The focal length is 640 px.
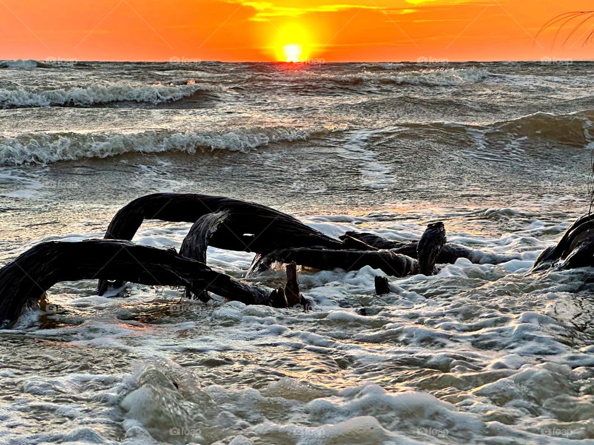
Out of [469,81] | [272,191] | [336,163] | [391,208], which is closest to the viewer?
[391,208]

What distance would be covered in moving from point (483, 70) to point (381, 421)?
1246 inches

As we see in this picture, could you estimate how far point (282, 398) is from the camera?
290 centimetres

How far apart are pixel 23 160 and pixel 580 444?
1036 centimetres

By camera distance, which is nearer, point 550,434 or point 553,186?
point 550,434

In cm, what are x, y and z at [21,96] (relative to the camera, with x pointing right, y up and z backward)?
(-834, 381, -1923)

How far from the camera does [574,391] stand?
2938mm

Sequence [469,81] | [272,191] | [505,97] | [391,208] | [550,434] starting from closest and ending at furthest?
[550,434] → [391,208] → [272,191] → [505,97] → [469,81]

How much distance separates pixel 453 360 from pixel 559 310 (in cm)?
111

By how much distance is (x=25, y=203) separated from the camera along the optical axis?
7930 mm

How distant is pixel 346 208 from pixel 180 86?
1558 centimetres

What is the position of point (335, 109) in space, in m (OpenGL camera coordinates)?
(1.09, 3.19, -17.94)

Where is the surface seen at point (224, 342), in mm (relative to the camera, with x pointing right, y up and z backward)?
(-406, -678, -3580)

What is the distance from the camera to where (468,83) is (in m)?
28.1

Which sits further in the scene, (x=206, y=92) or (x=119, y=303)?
(x=206, y=92)

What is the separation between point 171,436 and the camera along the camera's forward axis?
2559 mm

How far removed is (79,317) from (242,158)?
8361mm

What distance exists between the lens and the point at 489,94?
2294cm

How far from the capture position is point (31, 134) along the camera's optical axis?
1187 centimetres

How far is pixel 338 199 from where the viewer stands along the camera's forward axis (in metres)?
8.70

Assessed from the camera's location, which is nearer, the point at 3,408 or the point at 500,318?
the point at 3,408

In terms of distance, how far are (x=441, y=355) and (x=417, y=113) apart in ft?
46.9

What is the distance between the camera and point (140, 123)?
14.7m
